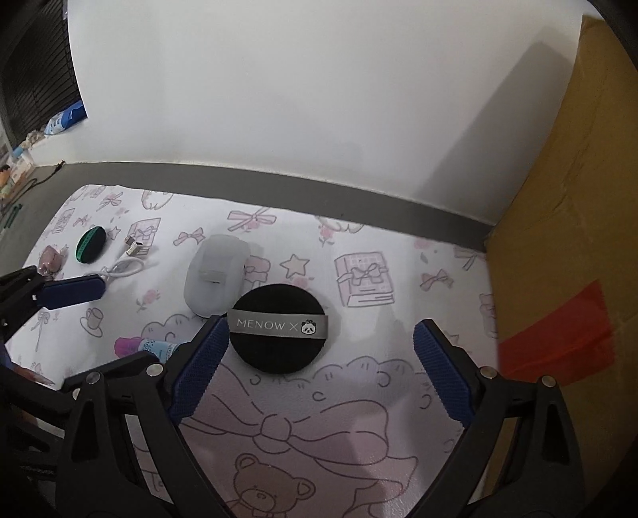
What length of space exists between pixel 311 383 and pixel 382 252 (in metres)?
0.104

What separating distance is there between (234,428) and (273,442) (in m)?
0.022

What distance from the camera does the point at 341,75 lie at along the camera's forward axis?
14.3 cm

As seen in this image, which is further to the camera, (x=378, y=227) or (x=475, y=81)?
(x=378, y=227)

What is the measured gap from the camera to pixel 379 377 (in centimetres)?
12.5

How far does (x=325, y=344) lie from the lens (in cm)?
13.6

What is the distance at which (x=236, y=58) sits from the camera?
141 millimetres

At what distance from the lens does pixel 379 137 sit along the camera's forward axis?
17.7 cm

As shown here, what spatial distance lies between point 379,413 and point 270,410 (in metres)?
0.059

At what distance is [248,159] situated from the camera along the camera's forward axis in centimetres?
22.6

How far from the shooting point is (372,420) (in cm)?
10.9

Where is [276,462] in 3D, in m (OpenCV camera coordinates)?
(-0.023, 0.111, 0.093)

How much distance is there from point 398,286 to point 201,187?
19.7cm

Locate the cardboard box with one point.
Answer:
(566, 223)

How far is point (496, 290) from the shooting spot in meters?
0.152

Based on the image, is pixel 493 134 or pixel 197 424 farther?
pixel 493 134

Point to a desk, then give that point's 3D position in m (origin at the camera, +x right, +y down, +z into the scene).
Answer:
[399,255], at (0.059, 0.003, 0.177)

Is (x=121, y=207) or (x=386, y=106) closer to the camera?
(x=386, y=106)

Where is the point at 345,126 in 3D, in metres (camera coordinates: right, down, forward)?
(0.020, -0.100, 0.177)
